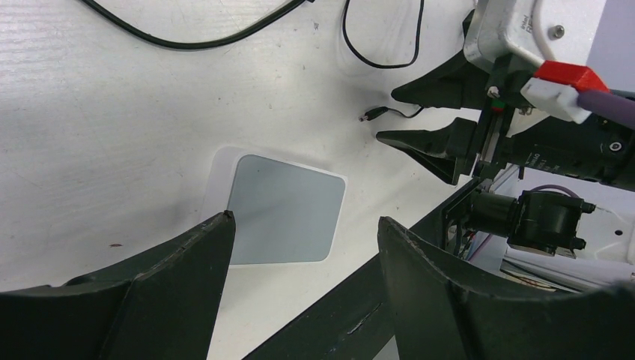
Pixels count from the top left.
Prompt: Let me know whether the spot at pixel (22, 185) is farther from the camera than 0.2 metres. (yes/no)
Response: no

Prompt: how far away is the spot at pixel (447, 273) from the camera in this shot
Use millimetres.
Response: Somewhere near 81 millimetres.

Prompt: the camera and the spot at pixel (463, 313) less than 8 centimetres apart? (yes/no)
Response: yes

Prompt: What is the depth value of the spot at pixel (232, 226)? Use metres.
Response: It's about 0.150 metres away.

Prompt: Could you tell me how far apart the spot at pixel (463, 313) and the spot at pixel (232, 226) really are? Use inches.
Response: The distance is about 4.4 inches.

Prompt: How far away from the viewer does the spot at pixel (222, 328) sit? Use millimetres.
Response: It's about 219 millimetres away.

